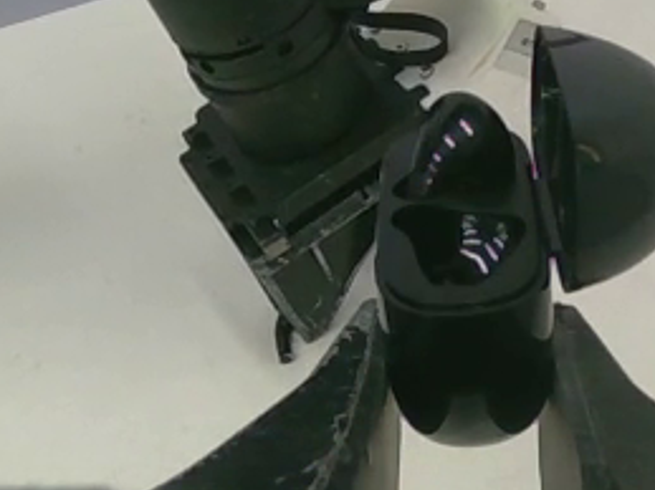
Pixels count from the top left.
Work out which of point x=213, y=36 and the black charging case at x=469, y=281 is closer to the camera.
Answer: The black charging case at x=469, y=281 is closer.
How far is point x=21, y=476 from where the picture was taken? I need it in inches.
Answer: Depth: 16.2 in.
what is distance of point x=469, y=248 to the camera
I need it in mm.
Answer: 114 mm or so.
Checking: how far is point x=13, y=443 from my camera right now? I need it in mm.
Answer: Looks like 423 mm.
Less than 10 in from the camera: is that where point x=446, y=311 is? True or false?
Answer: true
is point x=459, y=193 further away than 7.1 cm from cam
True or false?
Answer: true
